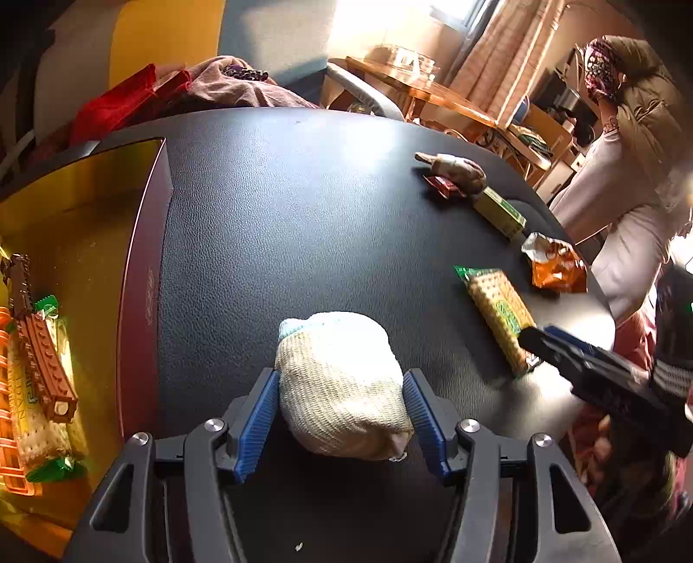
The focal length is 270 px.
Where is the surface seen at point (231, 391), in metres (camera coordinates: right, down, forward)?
(-0.060, 0.049, 0.132)

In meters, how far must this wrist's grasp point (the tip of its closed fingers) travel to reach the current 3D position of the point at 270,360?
0.044

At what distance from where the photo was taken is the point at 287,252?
19.1cm

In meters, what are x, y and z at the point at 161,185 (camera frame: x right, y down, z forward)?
(-0.133, -0.087, 0.150)

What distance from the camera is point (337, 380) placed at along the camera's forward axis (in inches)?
4.18

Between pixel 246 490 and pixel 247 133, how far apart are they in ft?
1.180

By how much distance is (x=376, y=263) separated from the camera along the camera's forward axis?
0.208 metres

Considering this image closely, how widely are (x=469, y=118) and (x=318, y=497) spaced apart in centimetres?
135.6

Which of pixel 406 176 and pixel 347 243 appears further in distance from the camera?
pixel 406 176

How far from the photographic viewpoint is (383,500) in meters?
0.119

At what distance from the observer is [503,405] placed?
170 mm

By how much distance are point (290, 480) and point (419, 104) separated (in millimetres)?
1584

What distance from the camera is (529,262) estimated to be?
0.279m

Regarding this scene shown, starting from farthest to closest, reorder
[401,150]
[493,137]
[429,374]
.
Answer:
[493,137] > [401,150] > [429,374]

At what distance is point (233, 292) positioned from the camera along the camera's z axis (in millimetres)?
163

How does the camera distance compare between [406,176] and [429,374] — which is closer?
[429,374]

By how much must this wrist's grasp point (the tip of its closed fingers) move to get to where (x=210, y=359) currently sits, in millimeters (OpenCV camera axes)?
(-75, -2, 7)

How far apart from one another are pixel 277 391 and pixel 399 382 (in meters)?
0.055

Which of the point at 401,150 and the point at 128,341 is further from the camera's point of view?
the point at 401,150

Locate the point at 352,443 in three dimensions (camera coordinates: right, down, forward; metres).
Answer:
(0.005, 0.058, 0.098)

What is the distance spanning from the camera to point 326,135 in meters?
0.308

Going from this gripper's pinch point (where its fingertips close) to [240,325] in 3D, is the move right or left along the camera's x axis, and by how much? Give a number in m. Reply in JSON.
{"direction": "left", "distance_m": 0.061}

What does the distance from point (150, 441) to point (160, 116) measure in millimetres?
617

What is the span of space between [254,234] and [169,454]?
0.541ft

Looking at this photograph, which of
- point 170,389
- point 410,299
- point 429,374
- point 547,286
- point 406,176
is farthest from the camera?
point 406,176

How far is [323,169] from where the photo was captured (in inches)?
10.22

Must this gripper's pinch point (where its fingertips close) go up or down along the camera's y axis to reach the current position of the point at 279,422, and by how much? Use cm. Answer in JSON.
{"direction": "down", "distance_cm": 3.0}
